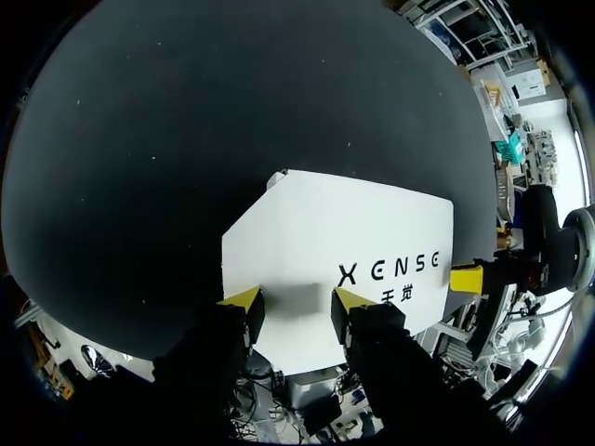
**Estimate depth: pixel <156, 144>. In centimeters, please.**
11.6cm.

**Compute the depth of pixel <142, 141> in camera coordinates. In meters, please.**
It's about 0.111m away.

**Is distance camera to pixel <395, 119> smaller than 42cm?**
Yep

